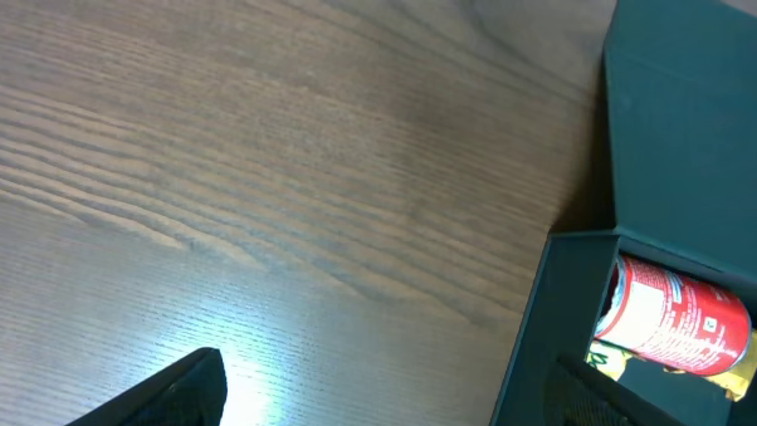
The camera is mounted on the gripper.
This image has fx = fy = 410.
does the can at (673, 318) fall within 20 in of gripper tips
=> yes
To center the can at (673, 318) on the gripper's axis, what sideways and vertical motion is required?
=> 7.5 in to the right, 3.8 in down
